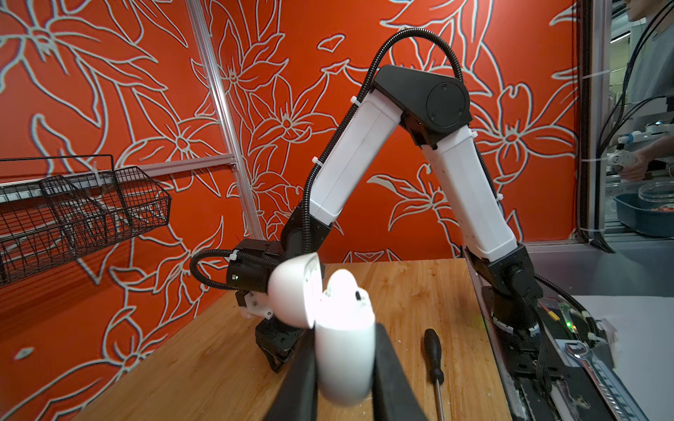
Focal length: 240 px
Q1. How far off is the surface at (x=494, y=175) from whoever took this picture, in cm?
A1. 64.4 cm.

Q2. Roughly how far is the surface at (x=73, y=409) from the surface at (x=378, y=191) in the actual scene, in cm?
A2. 80.9 cm.

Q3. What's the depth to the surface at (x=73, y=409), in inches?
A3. 17.8 in.

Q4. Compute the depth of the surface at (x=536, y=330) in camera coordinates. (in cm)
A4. 37.9 cm.

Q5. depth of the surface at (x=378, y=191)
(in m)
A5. 0.755 m.

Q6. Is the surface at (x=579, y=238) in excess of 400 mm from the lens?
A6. Yes.

